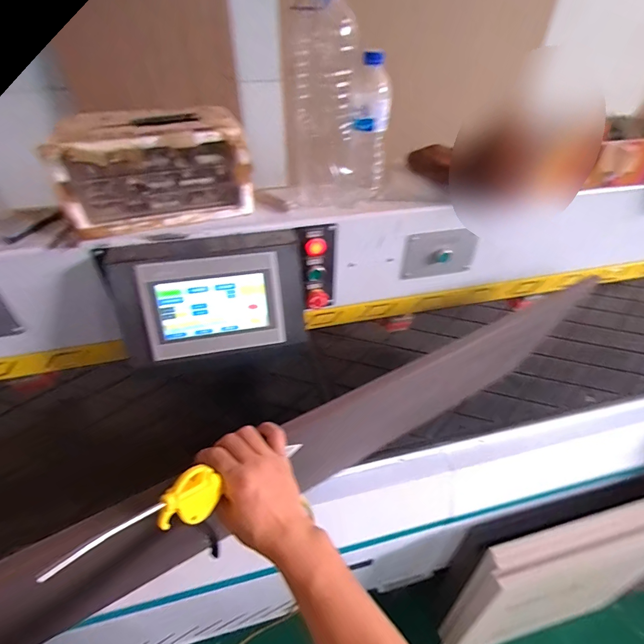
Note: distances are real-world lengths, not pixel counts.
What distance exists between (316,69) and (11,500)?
106.5 centimetres

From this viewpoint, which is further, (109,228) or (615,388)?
(615,388)

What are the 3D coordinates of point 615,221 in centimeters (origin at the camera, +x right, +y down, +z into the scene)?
(62.6, -21.4, 79.9)

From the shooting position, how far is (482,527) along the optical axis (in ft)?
3.140

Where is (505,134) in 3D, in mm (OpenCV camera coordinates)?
(332, -340, 679)

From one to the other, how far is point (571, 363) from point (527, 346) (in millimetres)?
283

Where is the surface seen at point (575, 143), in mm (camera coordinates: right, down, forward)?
(457, -322, 675)

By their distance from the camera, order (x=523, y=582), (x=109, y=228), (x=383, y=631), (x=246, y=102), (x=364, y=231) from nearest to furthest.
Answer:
(x=383, y=631) < (x=109, y=228) < (x=364, y=231) < (x=523, y=582) < (x=246, y=102)

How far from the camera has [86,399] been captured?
91.8 cm

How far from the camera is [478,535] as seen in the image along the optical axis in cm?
96.6

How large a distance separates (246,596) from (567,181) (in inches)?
46.86

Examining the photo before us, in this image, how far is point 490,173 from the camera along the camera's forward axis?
71.5 cm

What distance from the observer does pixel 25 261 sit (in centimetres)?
53.8

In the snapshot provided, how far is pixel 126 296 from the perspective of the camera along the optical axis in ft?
2.103

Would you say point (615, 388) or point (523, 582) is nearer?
point (523, 582)

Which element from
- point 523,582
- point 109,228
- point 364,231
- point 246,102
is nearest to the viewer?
point 109,228

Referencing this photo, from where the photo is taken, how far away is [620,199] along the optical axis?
763 millimetres

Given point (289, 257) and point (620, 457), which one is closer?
point (289, 257)

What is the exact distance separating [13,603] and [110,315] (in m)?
0.445

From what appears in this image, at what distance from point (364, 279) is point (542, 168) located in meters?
0.390

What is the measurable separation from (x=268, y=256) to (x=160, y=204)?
0.193 metres

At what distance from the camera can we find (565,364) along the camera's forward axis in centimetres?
103.1

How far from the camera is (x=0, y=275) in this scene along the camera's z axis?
1.807ft
